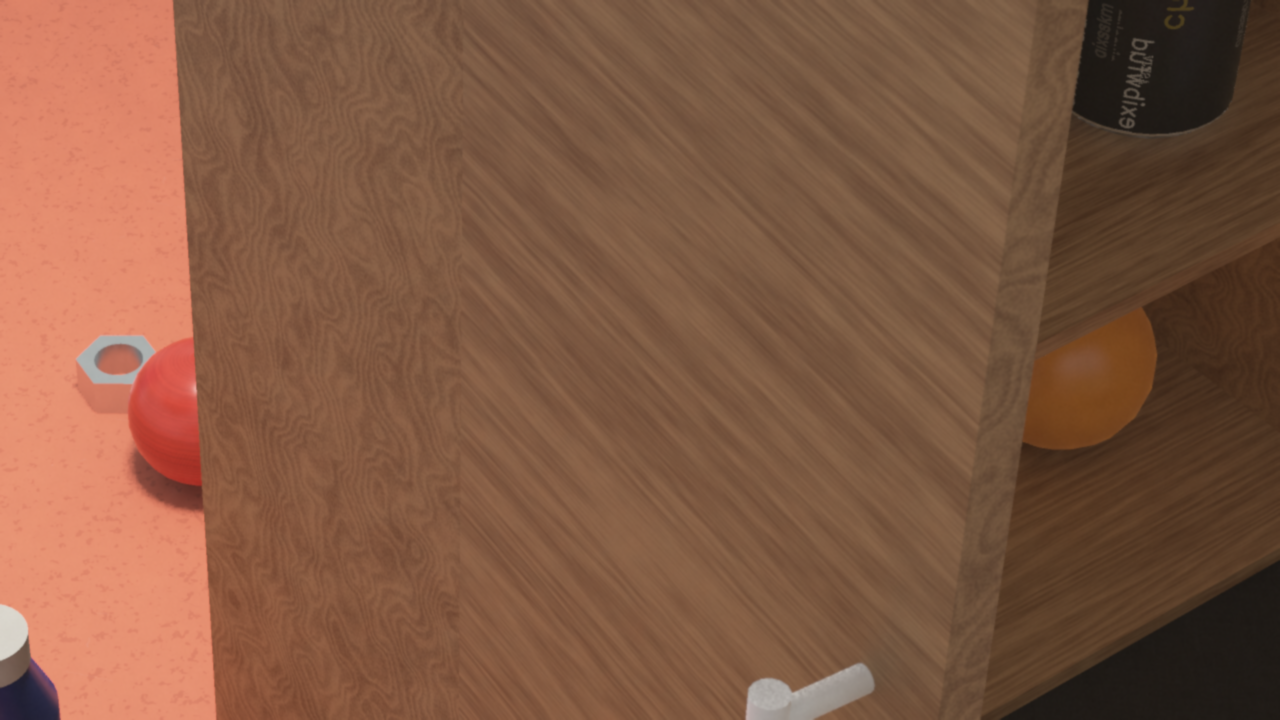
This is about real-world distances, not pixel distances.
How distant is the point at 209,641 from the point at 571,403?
17.47 inches

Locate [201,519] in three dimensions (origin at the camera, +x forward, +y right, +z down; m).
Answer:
(1.407, -0.182, 0.066)

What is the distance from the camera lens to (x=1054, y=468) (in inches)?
56.67

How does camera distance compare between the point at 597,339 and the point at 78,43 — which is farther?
the point at 78,43

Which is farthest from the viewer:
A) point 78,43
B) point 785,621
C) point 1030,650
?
point 78,43

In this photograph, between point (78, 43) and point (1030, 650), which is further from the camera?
point (78, 43)

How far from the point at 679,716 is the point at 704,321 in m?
0.145

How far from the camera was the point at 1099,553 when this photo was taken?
4.594 ft

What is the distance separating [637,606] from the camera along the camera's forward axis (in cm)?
95.7

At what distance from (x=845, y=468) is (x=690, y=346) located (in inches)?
2.69

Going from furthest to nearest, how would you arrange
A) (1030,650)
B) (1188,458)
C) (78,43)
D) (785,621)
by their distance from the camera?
(78,43) > (1188,458) > (1030,650) > (785,621)

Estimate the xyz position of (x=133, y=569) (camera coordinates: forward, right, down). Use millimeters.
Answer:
(1383, -207, 86)

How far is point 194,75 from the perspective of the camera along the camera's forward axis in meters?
1.107

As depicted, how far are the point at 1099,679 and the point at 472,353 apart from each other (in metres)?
0.448

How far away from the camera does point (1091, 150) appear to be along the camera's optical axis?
1292 mm

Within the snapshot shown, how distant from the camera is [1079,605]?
4.516 feet

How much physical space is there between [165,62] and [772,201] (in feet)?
2.912

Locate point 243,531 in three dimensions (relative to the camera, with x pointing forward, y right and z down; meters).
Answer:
(1.221, -0.143, 0.062)

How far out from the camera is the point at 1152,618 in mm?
1372

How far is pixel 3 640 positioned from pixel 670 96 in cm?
44.5

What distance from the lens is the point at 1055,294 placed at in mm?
1224

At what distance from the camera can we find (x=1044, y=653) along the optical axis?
1355 millimetres
